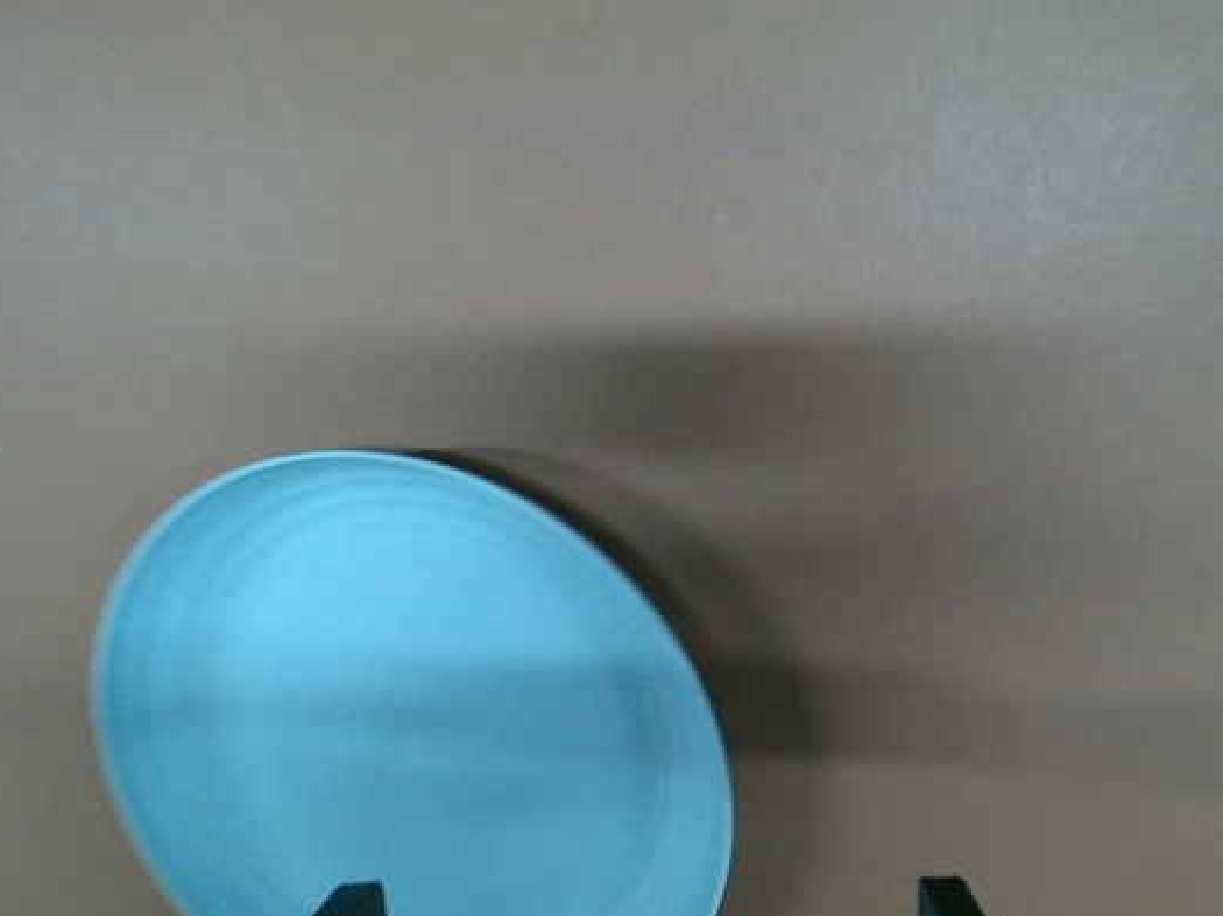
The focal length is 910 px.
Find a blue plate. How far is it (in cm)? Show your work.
Pixel: (371, 670)
Opposite edges: (110, 593), (716, 907)
Size in the image = √((716 - 110)² + (907 - 593)²) = 683 px
Real size ≈ 20.6 cm
Depth = focal length · real size / size in the image = 910 · 20.6 / 683 = 27.4 cm
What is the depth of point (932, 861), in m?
0.265
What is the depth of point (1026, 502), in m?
0.231
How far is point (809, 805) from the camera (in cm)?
26.8
